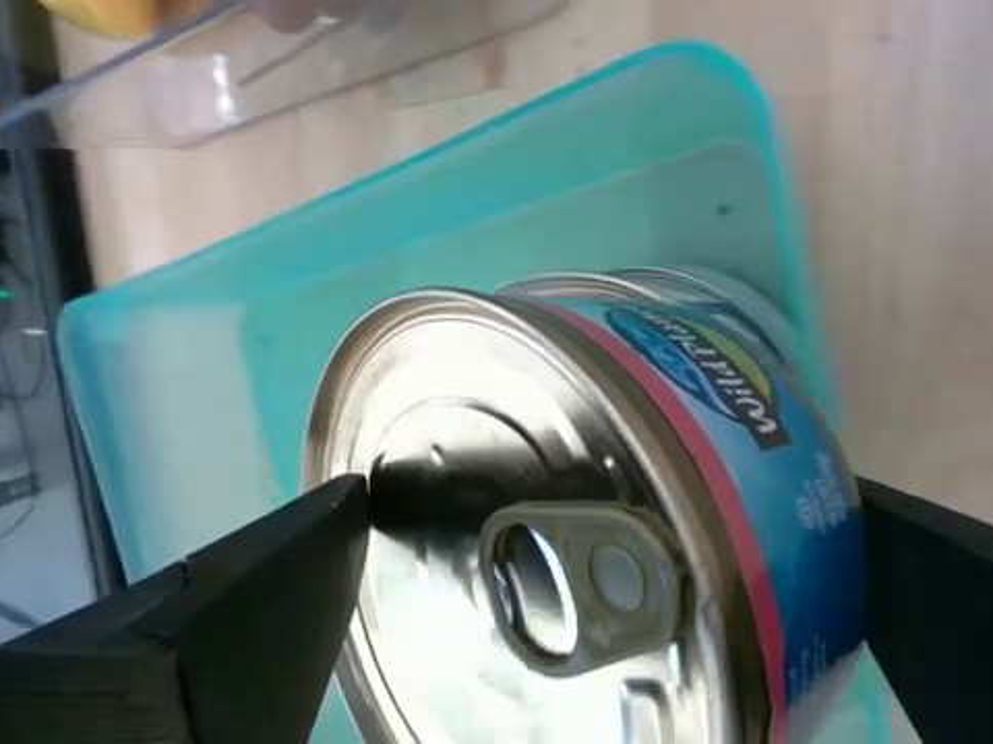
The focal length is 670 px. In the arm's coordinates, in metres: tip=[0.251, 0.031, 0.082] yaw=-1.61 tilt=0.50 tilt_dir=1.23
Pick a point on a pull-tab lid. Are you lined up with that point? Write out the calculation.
Pull-tab lid: pixel (588, 540)
Spot straight below the gripper: (594, 495)
Error right in the image ≈ 0.009 m
Error up in the image ≈ 0.004 m
Image right, in the arm's axes = (cos(yaw), sin(yaw)) = (cos(-1.61), sin(-1.61)) = (-0.039, -0.999)
Image up, in the arm's axes = (-sin(yaw), cos(yaw)) = (0.999, -0.039)
Move = error right × image right + error up × image up = 0.009 × (-0.039, -0.999) + 0.004 × (0.999, -0.039) = (0.004, -0.009) m
Goal = tip + move = (0.251, 0.031) + (0.004, -0.009) = (0.255, 0.022) m
Length of the move = √(0.004² + (-0.009)²) = 0.010 m
Lined up (within 0.02 m)? 0.010 < 0.02, so yes
